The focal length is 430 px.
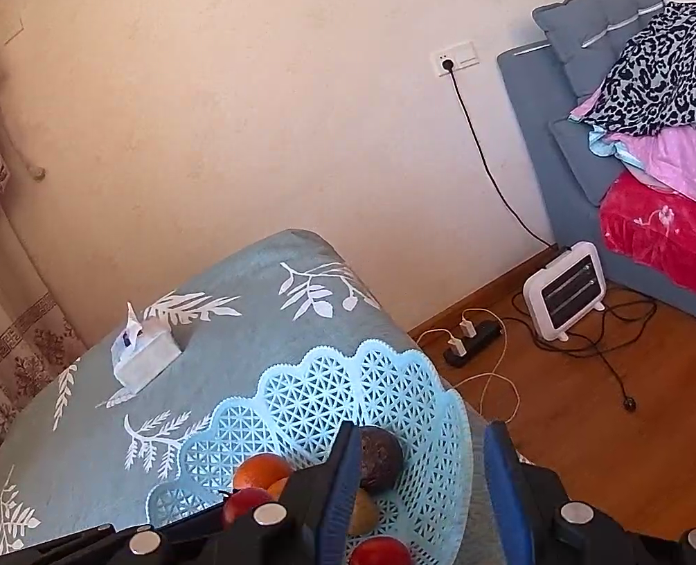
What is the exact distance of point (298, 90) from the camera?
1.228m

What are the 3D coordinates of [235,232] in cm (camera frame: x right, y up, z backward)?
(-35.3, 16.0, -130.2)

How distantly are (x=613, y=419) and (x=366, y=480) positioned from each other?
100.0 centimetres

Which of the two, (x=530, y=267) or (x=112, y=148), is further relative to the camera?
(x=530, y=267)

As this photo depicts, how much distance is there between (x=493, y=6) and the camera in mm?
1266

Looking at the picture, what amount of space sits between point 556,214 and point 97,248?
162.6 cm

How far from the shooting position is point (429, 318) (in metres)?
1.555

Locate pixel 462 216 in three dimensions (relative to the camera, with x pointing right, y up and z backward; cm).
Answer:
(40.1, 24.1, -147.3)

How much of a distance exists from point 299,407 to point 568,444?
3.058 feet

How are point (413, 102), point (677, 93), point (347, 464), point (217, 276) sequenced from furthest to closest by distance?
point (413, 102) → point (677, 93) → point (217, 276) → point (347, 464)

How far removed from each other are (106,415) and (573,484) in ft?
3.173

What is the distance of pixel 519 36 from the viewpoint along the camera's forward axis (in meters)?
1.317

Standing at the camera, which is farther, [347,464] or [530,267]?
[530,267]

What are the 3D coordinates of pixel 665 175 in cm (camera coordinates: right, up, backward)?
(86.4, 33.2, -92.6)

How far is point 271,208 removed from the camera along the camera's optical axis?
1.309 m

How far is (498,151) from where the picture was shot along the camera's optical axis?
4.698 feet

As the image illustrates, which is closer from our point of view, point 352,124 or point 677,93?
point 677,93

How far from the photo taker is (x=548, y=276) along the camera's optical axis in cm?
118.4

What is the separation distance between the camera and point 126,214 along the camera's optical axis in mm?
1198

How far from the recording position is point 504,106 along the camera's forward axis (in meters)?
1.388

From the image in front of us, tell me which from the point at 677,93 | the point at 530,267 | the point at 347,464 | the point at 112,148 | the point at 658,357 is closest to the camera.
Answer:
the point at 347,464

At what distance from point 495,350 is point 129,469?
1.224 meters

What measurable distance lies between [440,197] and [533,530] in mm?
1438
